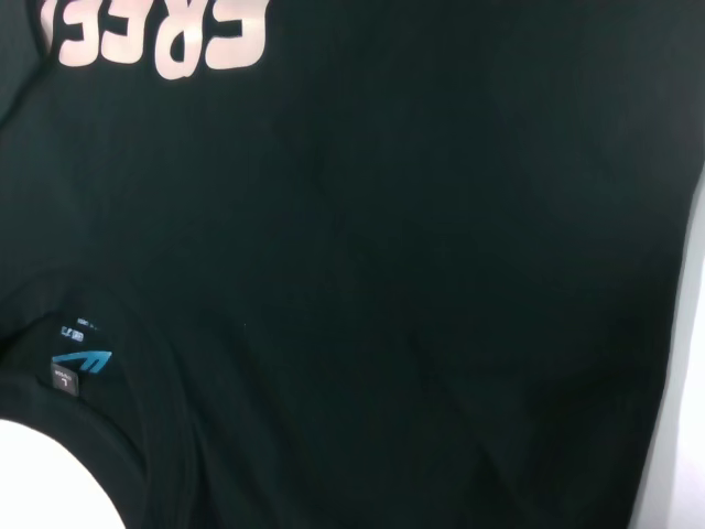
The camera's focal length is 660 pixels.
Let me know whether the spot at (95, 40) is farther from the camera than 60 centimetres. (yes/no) no
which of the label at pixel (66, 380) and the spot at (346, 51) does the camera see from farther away The more distant is the label at pixel (66, 380).
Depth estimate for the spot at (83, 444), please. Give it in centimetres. I'd say 31.3 centimetres.
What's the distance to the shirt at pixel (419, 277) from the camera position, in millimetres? Maybe 226 millimetres.
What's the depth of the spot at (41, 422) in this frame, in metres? About 0.333 metres.
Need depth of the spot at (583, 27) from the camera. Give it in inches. Roughly 8.0 inches.
